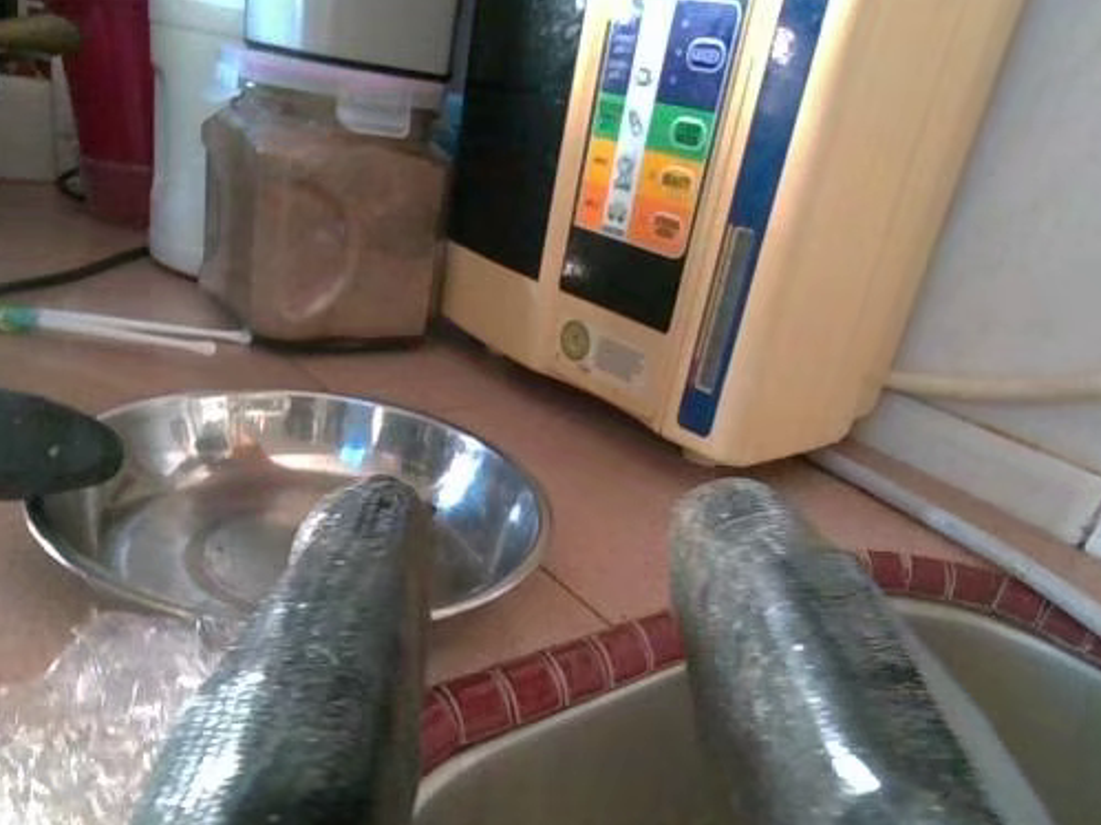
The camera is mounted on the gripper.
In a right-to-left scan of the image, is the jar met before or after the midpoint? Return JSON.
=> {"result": "after"}
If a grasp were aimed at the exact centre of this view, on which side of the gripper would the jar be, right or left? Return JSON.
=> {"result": "left"}
